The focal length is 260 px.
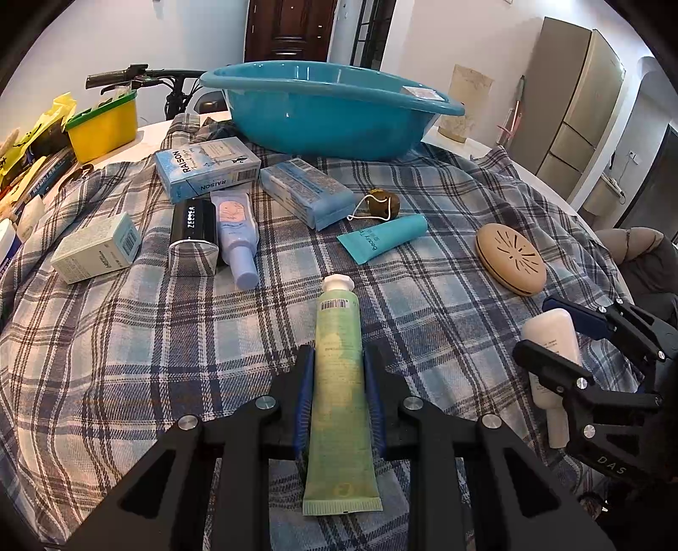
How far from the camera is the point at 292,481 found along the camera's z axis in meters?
0.086

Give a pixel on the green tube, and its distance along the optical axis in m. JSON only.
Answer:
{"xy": [339, 382], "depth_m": 0.104}

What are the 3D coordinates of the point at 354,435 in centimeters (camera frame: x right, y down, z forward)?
(0.6, 5.8, 9.0)

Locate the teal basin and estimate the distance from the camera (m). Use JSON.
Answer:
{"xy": [331, 115], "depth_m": 0.195}

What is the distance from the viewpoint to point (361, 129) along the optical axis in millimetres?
213

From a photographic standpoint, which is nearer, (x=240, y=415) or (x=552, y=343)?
(x=240, y=415)

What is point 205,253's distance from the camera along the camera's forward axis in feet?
0.443

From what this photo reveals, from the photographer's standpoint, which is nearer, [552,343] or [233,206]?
[552,343]

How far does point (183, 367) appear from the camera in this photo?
10.6cm

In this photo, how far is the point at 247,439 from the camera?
6.1 cm

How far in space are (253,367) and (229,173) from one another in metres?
0.164

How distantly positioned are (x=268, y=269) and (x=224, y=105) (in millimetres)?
942

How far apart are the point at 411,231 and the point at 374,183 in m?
0.089

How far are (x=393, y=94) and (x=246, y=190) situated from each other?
0.488 ft

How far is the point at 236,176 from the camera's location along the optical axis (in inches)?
7.97

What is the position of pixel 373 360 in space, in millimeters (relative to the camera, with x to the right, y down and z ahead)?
(15, 31, 108)

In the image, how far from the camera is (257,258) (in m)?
0.166

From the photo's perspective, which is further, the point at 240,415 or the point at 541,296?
the point at 541,296

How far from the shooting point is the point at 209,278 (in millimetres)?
147

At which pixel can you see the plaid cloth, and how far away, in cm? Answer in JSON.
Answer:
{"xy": [127, 339], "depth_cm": 9.8}
